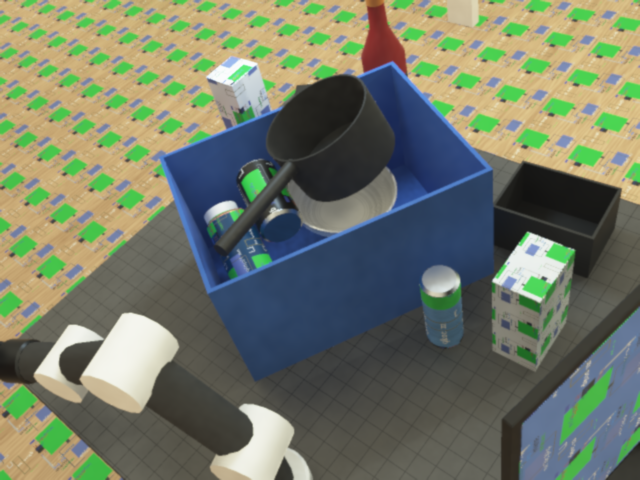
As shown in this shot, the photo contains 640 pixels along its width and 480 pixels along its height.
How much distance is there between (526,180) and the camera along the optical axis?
1.080m

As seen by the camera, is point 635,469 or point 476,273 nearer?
point 635,469

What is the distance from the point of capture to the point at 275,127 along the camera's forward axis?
1026 mm

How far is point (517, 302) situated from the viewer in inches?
32.57

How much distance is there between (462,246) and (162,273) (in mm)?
527

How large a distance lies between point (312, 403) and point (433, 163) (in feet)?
1.383

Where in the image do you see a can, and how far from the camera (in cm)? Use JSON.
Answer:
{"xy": [279, 211], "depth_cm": 94.8}

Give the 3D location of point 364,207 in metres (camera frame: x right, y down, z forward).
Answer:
(0.071, -0.052, 1.079)

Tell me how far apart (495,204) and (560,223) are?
13.7 centimetres

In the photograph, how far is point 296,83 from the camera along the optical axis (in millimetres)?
2900

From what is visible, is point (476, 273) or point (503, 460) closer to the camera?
point (503, 460)

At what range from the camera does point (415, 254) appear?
36.78 inches

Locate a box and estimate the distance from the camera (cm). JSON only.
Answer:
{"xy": [531, 299], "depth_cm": 80.4}

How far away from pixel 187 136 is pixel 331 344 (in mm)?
1979

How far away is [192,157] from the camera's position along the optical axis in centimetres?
104.9

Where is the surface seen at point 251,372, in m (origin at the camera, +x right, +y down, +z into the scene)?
(-0.099, 0.192, 0.975)

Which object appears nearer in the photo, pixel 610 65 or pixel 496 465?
pixel 496 465

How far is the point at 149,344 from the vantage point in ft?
2.278

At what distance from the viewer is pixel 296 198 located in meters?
1.068
